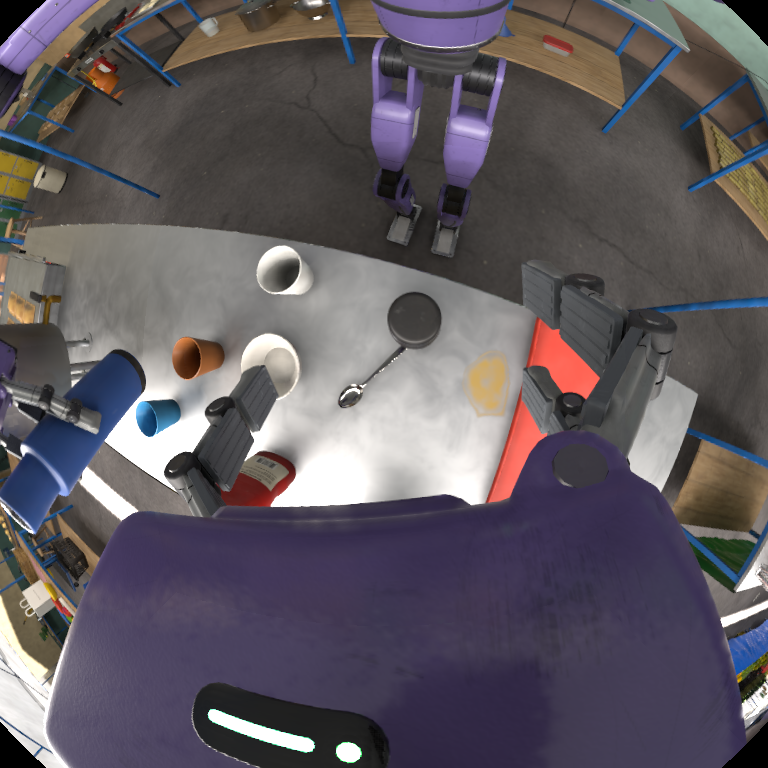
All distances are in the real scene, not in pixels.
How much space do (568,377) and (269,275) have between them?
0.475 metres

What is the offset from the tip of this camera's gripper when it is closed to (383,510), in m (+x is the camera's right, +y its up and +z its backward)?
(-0.004, -0.030, 0.105)

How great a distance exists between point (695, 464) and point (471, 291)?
1695 mm

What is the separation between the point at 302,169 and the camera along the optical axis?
4.159ft

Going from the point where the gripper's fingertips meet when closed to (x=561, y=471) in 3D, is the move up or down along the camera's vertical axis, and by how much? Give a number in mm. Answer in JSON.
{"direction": "down", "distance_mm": 23}

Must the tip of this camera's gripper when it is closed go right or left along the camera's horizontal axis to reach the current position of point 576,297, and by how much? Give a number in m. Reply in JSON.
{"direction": "right", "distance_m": 0.055}

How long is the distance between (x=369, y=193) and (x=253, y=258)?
1065 millimetres

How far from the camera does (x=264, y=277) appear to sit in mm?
394

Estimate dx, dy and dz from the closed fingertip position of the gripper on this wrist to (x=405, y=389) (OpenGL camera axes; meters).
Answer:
(0.028, -0.021, -0.308)

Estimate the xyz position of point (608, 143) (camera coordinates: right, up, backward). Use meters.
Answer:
(1.283, 1.374, -1.035)

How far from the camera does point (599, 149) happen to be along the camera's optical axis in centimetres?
105.4

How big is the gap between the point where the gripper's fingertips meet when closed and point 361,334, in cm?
31.2

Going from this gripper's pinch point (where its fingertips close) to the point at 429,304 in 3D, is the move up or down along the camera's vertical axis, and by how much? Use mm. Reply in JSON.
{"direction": "up", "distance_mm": 86}

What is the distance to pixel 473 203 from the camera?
1209mm

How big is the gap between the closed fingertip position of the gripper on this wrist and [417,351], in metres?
0.304

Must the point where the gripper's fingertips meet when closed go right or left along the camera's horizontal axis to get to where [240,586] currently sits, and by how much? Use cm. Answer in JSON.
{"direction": "left", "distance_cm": 2.0}

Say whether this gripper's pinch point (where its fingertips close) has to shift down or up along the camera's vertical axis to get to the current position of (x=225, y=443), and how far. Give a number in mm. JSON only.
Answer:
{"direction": "down", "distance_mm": 36}

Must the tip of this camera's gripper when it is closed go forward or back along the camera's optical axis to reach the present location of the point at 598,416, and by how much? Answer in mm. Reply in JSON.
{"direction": "back", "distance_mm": 104}

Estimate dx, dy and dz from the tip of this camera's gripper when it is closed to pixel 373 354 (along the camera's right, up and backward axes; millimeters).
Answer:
(-20, 31, -306)

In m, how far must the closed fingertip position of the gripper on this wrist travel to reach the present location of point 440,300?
0.314
